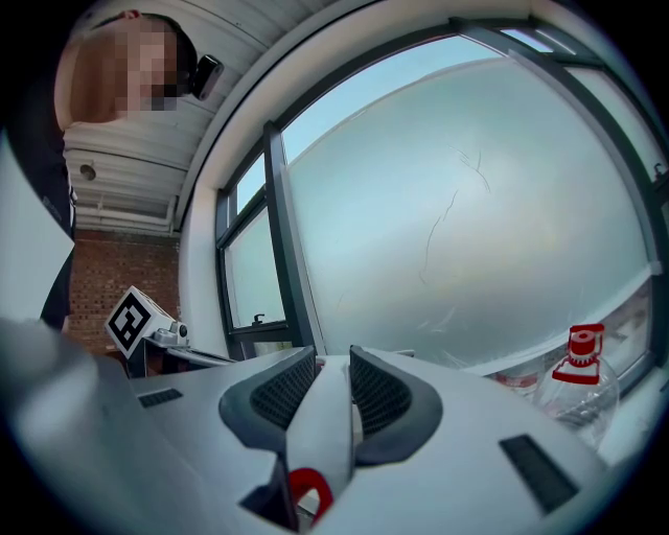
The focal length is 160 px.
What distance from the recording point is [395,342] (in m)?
0.520

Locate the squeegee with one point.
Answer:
(324, 419)

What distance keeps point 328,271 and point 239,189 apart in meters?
1.340

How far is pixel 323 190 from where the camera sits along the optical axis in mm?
724

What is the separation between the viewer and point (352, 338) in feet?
2.016

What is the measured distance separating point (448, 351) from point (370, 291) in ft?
1.152

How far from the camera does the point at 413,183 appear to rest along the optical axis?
49.7 centimetres

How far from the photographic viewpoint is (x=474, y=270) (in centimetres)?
39.2

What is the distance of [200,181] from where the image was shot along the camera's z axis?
4.135ft

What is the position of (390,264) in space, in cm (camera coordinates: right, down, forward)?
(20.8, -1.1, 54.5)

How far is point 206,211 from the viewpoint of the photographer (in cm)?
131.6

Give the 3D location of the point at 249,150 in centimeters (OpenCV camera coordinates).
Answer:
(-78.3, -110.7, 118.3)

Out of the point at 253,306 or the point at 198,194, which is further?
the point at 198,194

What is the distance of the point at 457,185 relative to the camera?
41.3 cm

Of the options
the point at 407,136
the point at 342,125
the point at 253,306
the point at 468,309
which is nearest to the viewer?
the point at 468,309

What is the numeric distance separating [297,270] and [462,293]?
652mm

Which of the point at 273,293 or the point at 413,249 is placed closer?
the point at 413,249

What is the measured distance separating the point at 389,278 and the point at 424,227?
0.217 m
